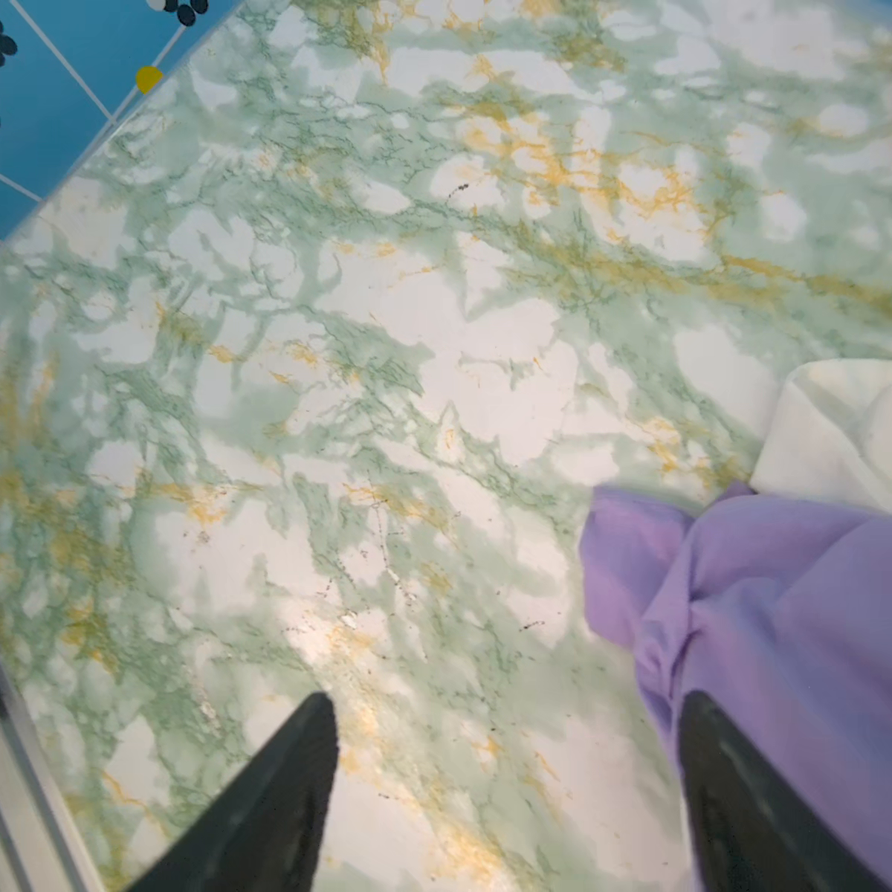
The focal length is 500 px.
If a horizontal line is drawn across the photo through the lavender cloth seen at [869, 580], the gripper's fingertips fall below it.
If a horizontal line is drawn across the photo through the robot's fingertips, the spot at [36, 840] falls below it.
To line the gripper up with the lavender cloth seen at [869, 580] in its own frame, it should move 124 mm to the right and 29 mm down.
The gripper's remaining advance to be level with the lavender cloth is 65 mm.
